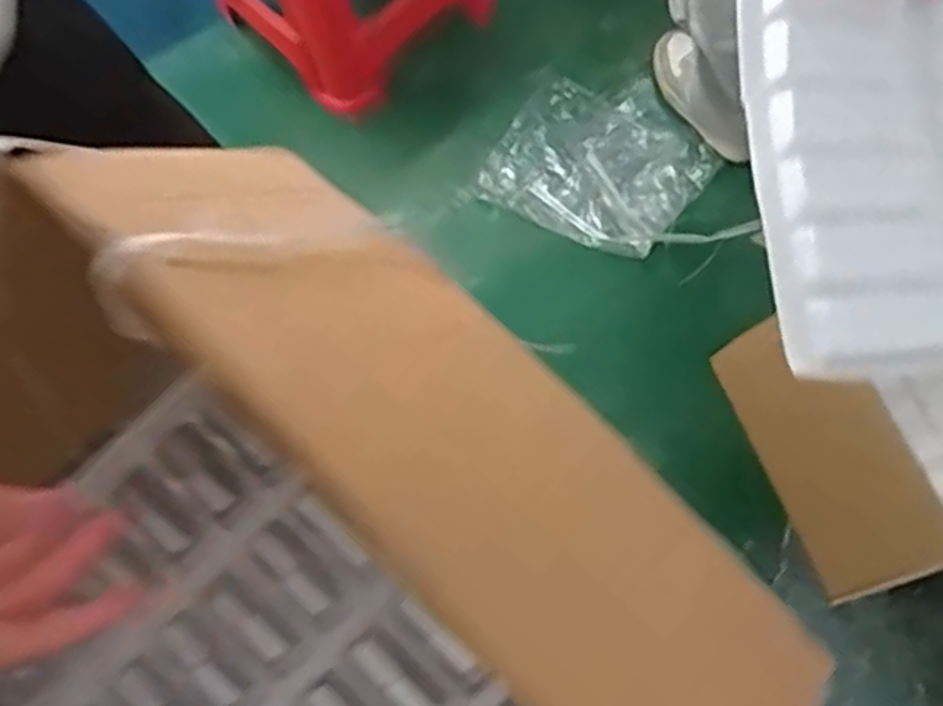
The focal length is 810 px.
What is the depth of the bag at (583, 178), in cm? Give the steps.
Edge pixels: (651, 78), (537, 225)
Actual size ≈ 32.6 cm
Size in pixels = sqrt((651 - 537)^2 + (225 - 78)^2) = 186 px
Distance from the camera = focal length * actual size / size in pixels = 810 * 32.6 / 186 = 142.0 cm
